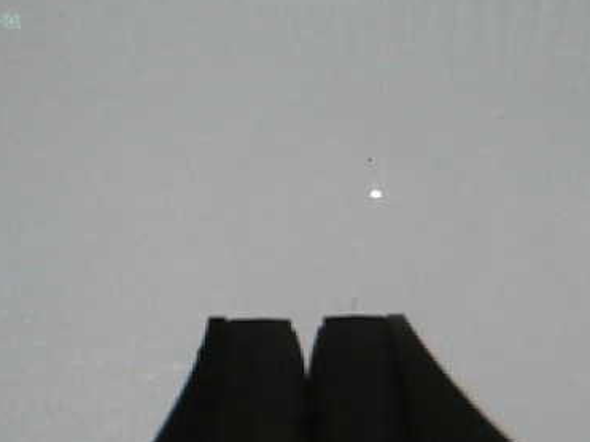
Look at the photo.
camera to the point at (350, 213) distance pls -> 16.1 inches
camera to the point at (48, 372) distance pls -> 13.0 inches
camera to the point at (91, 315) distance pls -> 14.1 inches
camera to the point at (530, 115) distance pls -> 18.9 inches
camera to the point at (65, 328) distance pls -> 13.9 inches
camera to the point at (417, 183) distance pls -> 16.8 inches
